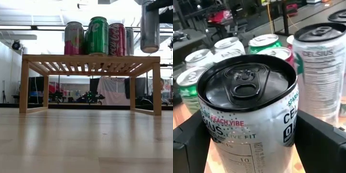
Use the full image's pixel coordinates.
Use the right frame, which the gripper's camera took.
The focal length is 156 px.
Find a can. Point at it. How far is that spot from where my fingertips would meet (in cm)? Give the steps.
Where the fingertips would meet: pixel (254, 112), depth: about 10.9 cm
Can: pixel (248, 113), depth: about 7.0 cm
Ahead = object depth - fingertip depth = 7.0 - 10.9 = -3.9 cm
Right of the fingertips: about -0.6 cm
Down from the fingertips: about -0.6 cm
Straight-line distance = sqrt(ahead^2 + right^2 + down^2) = sqrt((-3.9)^2 + (-0.6)^2 + (-0.6)^2) = 4.0 cm
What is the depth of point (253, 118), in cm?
7.1
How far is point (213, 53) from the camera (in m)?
0.345
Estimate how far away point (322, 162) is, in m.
0.067
